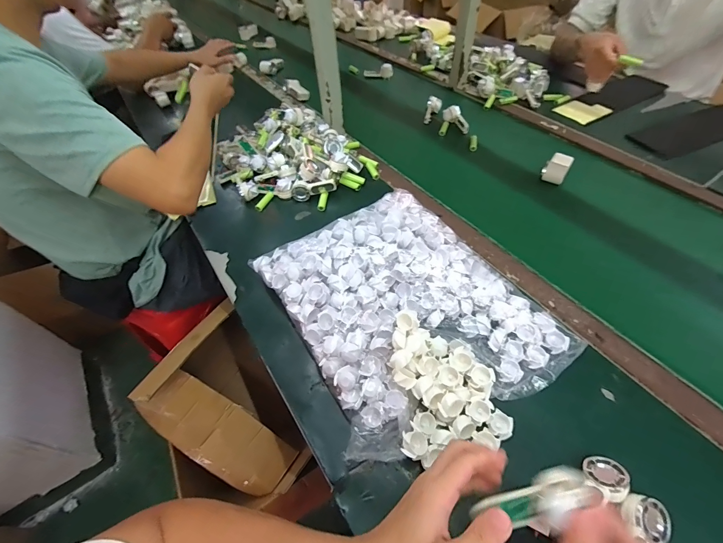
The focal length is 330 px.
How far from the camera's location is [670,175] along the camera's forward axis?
0.70 meters

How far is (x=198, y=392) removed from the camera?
2.158 feet

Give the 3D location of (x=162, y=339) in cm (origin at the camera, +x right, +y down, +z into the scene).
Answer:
(-58.6, 20.0, 96.6)

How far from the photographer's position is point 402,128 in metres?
0.89

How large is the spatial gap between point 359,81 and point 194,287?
2.612 ft

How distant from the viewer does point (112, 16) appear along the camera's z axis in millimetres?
1490

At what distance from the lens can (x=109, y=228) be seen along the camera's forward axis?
690 mm

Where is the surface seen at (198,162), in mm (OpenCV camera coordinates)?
(-290, -194, 585)

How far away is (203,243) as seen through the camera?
655mm

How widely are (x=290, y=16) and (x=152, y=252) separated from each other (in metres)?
1.51

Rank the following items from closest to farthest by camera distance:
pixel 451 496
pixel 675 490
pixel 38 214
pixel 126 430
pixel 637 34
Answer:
pixel 451 496 < pixel 675 490 < pixel 38 214 < pixel 637 34 < pixel 126 430

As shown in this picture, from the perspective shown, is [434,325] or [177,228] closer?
[434,325]

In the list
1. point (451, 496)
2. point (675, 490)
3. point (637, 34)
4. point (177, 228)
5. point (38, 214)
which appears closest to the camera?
point (451, 496)

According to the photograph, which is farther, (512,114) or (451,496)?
(512,114)

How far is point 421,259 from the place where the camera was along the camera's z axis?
50.6cm

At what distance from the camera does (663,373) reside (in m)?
0.44

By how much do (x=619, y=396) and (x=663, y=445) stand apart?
6.5cm

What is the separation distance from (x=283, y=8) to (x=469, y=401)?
1994 millimetres

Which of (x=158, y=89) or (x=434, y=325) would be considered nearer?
(x=434, y=325)

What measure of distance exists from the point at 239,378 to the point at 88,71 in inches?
34.61

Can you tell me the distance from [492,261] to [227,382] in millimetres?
713

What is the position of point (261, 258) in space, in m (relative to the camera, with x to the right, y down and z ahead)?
(-0.169, -0.021, 0.553)

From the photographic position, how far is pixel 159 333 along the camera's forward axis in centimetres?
94.3
